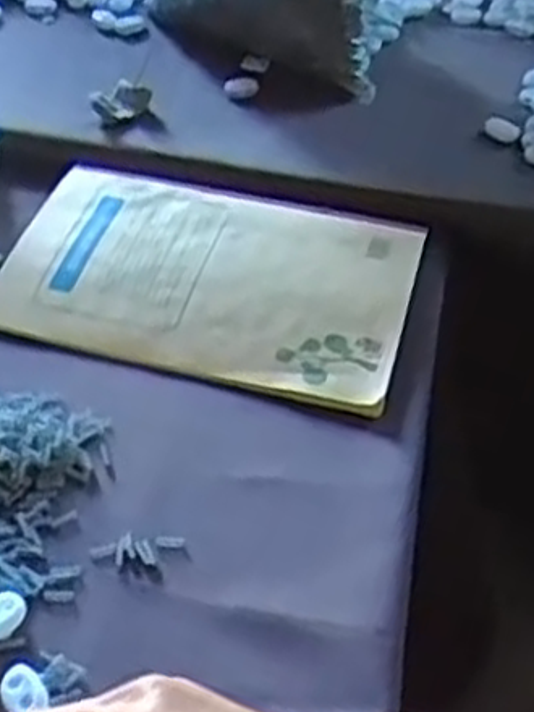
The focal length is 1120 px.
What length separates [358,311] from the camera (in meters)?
0.571

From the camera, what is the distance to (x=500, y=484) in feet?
2.667

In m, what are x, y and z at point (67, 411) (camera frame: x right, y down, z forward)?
(-0.093, 0.026, 0.520)

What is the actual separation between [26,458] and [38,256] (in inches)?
5.86

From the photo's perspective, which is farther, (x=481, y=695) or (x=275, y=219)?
(x=481, y=695)

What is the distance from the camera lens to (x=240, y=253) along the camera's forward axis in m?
0.596

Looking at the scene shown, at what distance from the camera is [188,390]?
1.775 ft

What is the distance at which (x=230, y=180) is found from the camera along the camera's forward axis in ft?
2.159

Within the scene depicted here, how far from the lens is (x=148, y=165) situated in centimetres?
67.1

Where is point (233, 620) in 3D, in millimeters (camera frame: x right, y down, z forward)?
(-13, 103, 445)

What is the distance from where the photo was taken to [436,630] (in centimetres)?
89.4

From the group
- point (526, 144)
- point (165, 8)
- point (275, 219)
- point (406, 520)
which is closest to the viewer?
point (406, 520)

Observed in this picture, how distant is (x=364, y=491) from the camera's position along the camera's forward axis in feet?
1.624

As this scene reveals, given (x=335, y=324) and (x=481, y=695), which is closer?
(x=335, y=324)

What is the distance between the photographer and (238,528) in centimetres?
48.0

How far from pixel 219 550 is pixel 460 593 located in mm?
446

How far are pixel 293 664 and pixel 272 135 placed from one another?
0.363 metres

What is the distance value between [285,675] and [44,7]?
1.863 feet

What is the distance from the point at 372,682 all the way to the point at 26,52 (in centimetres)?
52.6

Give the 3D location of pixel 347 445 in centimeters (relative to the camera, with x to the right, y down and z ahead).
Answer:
(3.6, 4.1, 51.7)

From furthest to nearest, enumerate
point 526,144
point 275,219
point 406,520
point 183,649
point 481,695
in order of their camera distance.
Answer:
point 481,695
point 526,144
point 275,219
point 406,520
point 183,649

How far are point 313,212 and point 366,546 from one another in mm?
232

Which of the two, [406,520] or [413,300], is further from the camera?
[413,300]
